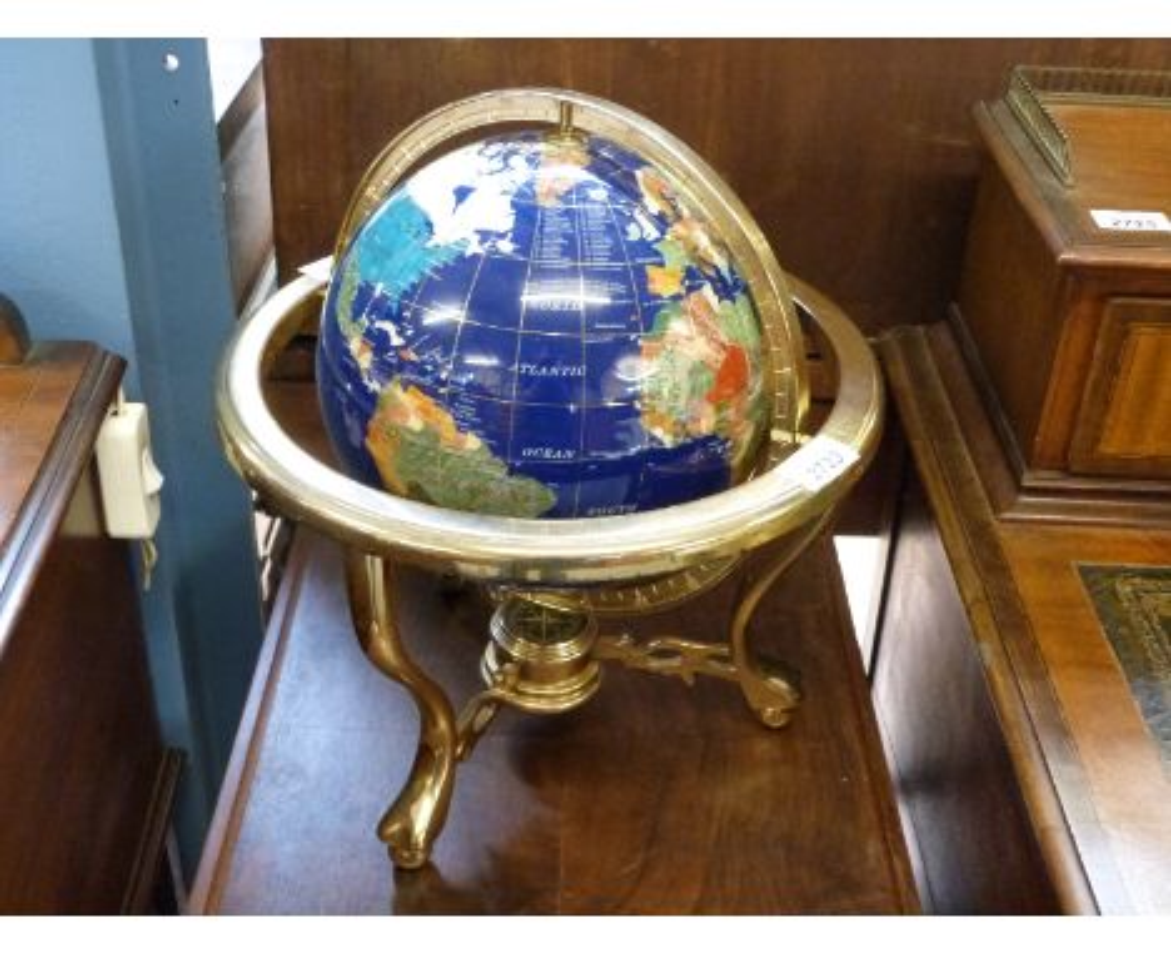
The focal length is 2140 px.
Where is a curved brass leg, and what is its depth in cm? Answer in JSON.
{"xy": [431, 704], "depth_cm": 160.8}
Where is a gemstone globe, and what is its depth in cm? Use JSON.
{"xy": [544, 339], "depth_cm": 145.6}
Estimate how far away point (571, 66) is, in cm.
193.0
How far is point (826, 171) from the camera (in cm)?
198.2
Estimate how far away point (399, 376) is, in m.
1.493
